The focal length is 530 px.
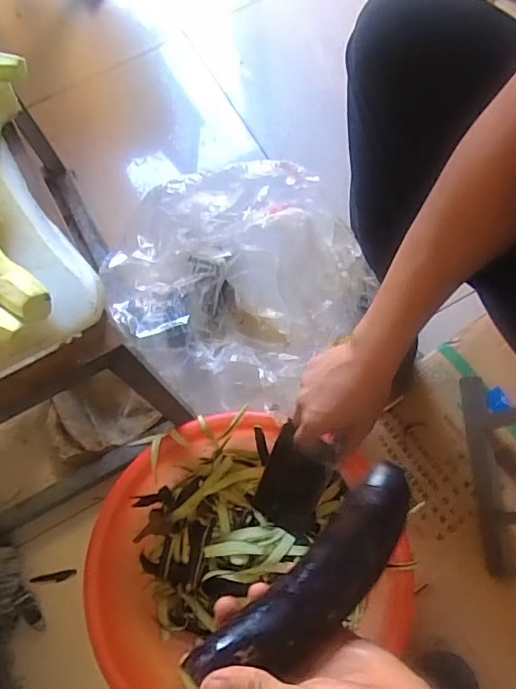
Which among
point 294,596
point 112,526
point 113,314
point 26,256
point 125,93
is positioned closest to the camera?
point 294,596

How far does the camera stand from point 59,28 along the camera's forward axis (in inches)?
51.90

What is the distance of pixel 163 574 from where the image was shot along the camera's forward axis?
0.805 meters

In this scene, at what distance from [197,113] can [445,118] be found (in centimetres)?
162.7

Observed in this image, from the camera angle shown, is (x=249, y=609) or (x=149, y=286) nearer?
(x=249, y=609)

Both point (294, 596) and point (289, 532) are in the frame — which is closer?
point (294, 596)

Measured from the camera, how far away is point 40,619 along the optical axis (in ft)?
2.699

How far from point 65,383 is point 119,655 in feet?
1.292

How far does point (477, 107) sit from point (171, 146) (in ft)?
5.146

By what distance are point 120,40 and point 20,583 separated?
1208 millimetres

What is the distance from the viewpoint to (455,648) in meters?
0.728

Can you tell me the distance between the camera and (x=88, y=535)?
864mm

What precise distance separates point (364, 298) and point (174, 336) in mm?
279

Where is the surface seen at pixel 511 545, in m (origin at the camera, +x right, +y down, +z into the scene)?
(0.400, 0.321, 0.782)

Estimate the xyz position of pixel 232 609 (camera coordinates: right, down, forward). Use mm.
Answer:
(-15, 181, 346)

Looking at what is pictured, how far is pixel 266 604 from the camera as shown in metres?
0.333

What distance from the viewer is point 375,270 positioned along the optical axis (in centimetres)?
66.9

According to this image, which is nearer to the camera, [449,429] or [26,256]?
[26,256]

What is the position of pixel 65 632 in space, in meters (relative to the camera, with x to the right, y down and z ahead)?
(-0.299, 0.465, 0.831)

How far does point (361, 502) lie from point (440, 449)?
559 millimetres

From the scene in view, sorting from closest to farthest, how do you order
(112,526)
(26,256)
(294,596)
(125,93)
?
(294,596)
(26,256)
(112,526)
(125,93)

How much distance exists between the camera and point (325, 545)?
1.127 ft

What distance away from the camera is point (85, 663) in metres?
0.821
